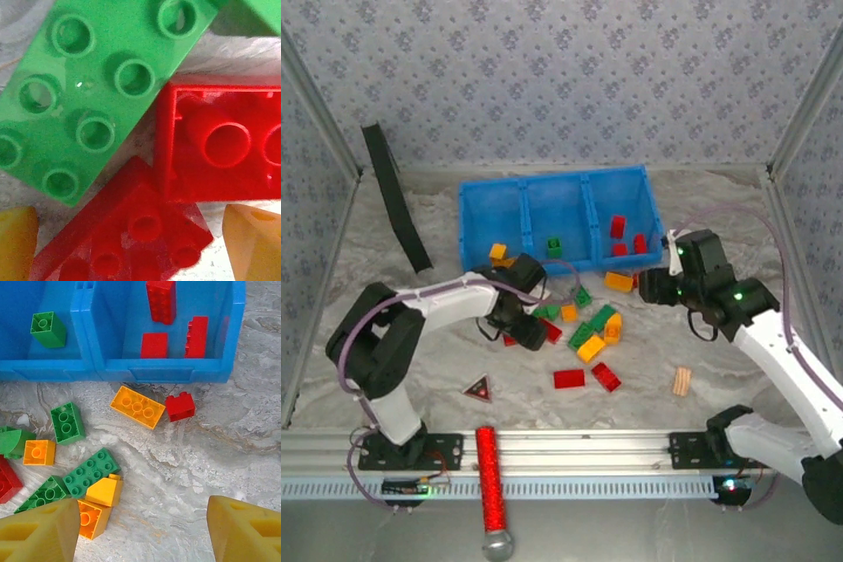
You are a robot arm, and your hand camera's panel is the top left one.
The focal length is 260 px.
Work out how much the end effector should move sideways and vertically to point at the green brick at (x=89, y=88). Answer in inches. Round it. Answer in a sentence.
For the TCP to aim directly at the green brick at (x=89, y=88), the required in-plane correction is 0 inches to the left and 2 inches up.

